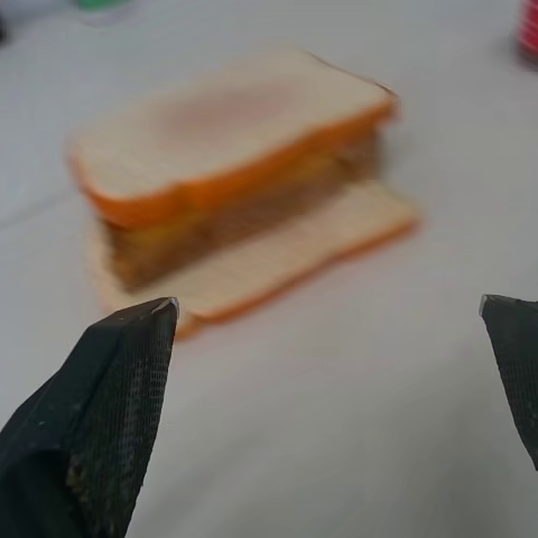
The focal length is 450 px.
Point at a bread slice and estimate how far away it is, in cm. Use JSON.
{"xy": [200, 145], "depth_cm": 19.4}
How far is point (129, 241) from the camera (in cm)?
17.5
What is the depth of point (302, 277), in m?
0.18
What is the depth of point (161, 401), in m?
0.09
